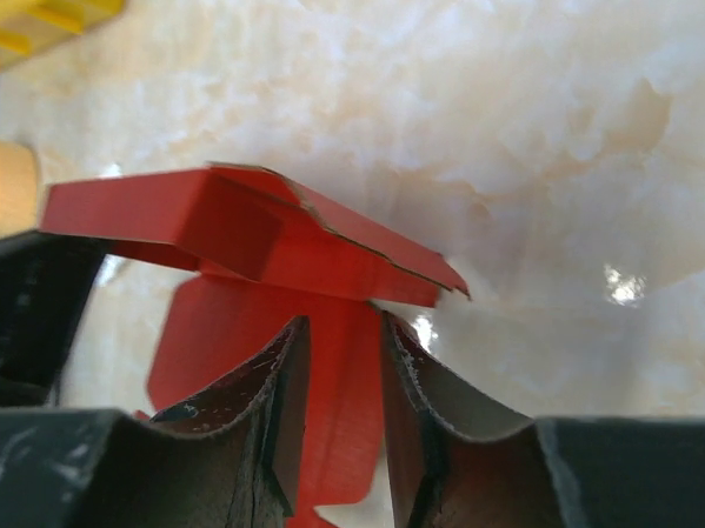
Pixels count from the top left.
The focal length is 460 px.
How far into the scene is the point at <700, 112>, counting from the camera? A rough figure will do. about 12 centimetres
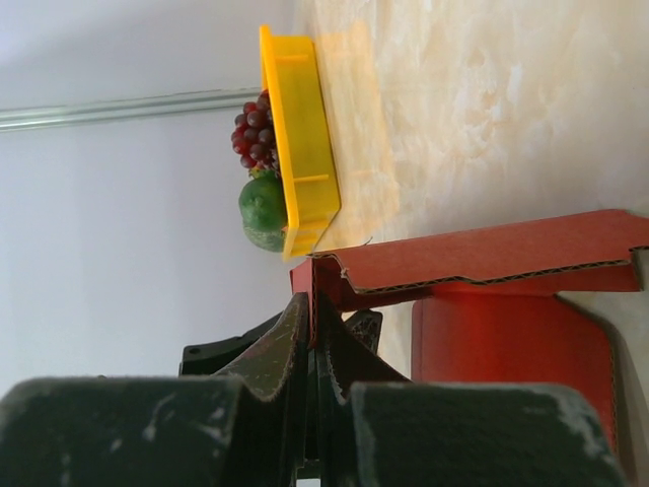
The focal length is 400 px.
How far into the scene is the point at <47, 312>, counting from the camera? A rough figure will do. about 74 centimetres
